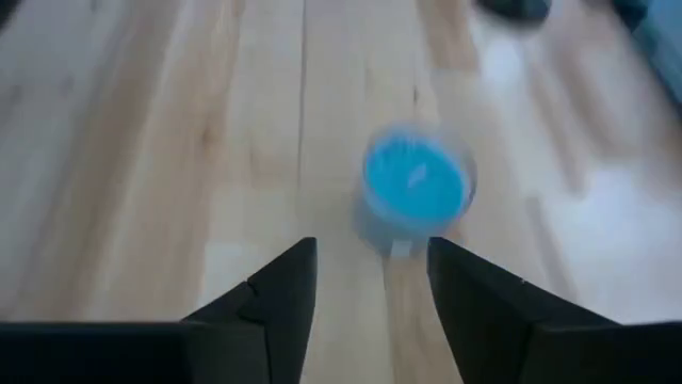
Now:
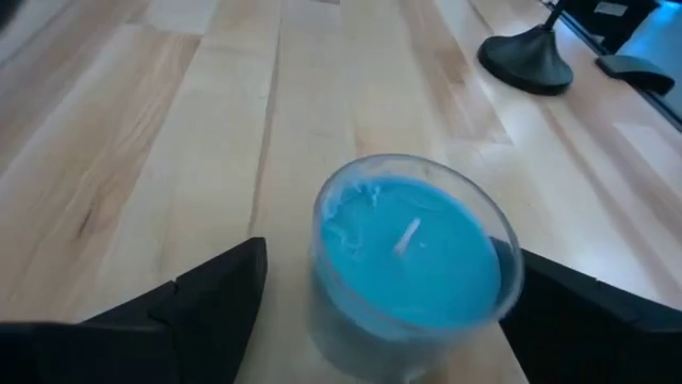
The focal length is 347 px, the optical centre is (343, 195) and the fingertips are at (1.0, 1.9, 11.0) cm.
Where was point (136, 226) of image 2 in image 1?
[234, 139]
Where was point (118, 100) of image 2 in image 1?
[200, 55]
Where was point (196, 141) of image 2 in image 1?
[258, 83]
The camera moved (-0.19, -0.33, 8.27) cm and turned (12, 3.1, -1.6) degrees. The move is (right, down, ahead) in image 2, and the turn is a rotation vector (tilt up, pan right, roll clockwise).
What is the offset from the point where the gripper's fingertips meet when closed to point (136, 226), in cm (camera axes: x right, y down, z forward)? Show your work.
Same point in image 1: (234, 139)
Lens distortion: small
With the camera's turn undone = (234, 139) rotated by (-12, -3.1, 1.6) degrees = (215, 209)
Disparity in x = 215 - 136 = 79 px
Pixels from centre = 215 - 343 = -128 px
Depth = (focal length * move right - pixels from centre * move ahead) / disparity = (347 * (-0.19) - (-128) * 8.27) / 79 = (-65.93 - (-1058.56)) / 79 = 992.63 / 79 = 12.6 cm
Right of the camera = (x - centre x) * depth / focal length = (136 - 343) * 12.6 / 347 = -7.5 cm
Down from the camera = (y - centre y) * depth / focal length = (226 - 195) * 12.6 / 347 = 1.1 cm
Offset = (right, down, depth) - fingertips = (-7.5, 1.1, 12.6) - (1.0, 1.9, 11.0) = (-8.5, -0.8, 1.6) cm
Would the fingertips close on that exact spot? no
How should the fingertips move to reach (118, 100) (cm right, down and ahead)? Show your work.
Same point in image 1: (200, 55)
Lens distortion: small
With the camera's turn undone = (200, 55) rotated by (-12, -3.1, 1.6) degrees = (190, 128)
Disparity in x = 190 - 118 = 72 px
Pixels from centre = 190 - 343 = -153 px
Depth = (focal length * move right - pixels from centre * move ahead) / disparity = (347 * (-0.19) - (-153) * 8.27) / 72 = (-65.93 - (-1265.31)) / 72 = 1199.38 / 72 = 16.7 cm
Right of the camera ~ -11.0 cm
Down from the camera ~ -4.6 cm
Offset = (right, down, depth) - fingertips = (-11.0, -4.6, 16.7) - (1.0, 1.9, 11.0) = (-12.0, -6.5, 5.7) cm
Would the fingertips close on that exact spot? no
